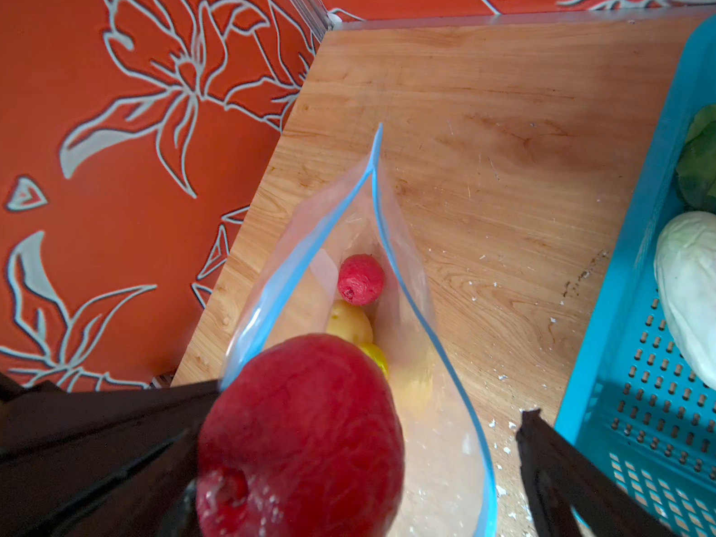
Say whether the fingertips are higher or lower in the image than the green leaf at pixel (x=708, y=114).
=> Lower.
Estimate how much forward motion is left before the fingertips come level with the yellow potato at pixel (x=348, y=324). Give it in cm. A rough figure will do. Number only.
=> 23
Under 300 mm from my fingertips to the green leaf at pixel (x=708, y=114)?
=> No.
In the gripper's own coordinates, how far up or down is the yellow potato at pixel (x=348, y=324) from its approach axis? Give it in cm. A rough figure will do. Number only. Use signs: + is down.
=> 15
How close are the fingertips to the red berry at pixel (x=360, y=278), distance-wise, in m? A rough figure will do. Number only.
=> 0.28
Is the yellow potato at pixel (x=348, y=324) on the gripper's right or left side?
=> left
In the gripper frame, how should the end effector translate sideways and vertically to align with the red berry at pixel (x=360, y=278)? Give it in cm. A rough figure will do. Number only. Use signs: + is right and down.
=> [-1, 10]
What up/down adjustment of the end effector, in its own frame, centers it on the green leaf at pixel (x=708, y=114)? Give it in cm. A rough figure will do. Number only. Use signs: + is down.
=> -7
